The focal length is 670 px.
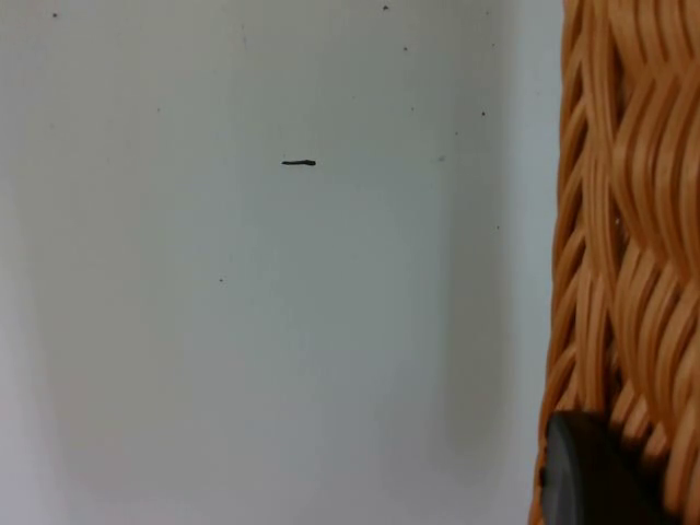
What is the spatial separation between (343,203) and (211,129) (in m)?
0.063

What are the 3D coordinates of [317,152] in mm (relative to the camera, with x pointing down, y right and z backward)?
(-50, -15, -276)

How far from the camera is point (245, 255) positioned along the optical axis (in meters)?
0.271

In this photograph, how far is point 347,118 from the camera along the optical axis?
278 millimetres

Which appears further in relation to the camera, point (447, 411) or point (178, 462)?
point (447, 411)

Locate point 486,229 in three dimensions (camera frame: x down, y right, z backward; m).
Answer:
(-0.022, 0.063, -0.319)

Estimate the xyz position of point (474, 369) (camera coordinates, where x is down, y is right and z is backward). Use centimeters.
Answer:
(4.7, 5.9, -33.4)

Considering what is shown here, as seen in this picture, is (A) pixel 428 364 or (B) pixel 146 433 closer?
(B) pixel 146 433

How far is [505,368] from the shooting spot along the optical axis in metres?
0.342

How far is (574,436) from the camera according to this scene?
129 mm

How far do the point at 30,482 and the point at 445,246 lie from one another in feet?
0.644

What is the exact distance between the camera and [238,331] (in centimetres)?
27.6

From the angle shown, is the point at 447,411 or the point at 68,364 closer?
the point at 68,364

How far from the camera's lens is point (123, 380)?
0.260 metres

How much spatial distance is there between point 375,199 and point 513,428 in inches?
5.83

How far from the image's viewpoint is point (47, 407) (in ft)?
0.822

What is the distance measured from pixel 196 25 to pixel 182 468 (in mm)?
174

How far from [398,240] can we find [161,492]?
14.6cm

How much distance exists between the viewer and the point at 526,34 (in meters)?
0.309

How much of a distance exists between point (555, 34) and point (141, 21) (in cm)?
18.6

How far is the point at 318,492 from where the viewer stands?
0.309 metres

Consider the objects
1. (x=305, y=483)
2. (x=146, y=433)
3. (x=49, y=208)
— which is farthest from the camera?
(x=305, y=483)

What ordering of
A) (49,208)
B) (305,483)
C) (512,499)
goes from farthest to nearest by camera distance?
(512,499)
(305,483)
(49,208)
